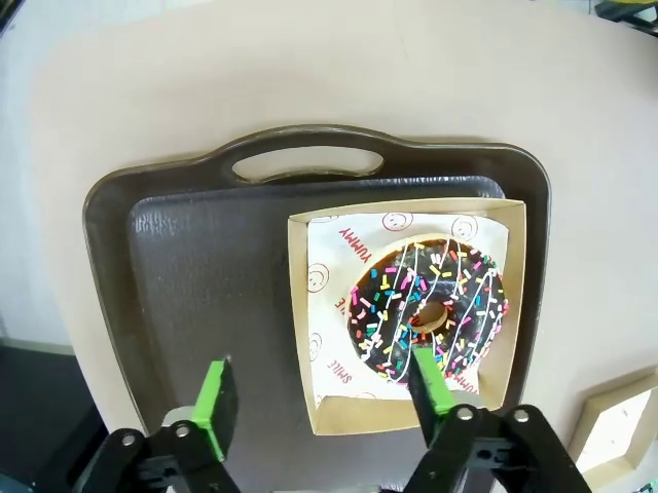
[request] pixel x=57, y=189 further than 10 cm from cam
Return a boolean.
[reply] True
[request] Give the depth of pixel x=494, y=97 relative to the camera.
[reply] 20.5 cm.
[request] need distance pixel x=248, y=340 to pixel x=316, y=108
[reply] 15.9 cm.
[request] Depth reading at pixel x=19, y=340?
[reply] 120.5 cm.
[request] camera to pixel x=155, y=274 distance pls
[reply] 23.6 cm.
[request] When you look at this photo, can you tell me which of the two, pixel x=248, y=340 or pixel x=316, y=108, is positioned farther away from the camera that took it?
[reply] Pixel x=248, y=340.
